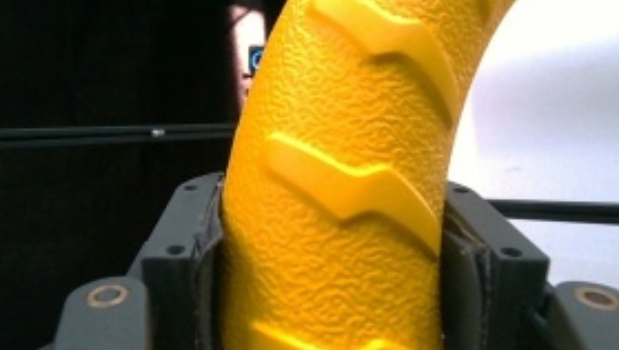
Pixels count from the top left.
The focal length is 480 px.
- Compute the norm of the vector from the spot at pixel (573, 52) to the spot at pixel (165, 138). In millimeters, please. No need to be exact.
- 1201mm
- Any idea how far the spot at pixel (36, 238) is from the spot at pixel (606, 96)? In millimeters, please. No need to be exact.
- 1547mm
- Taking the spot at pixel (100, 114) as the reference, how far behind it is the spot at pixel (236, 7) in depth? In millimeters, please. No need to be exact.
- 280mm
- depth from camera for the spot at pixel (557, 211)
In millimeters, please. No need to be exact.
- 1024mm
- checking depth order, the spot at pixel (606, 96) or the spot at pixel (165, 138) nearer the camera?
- the spot at pixel (165, 138)
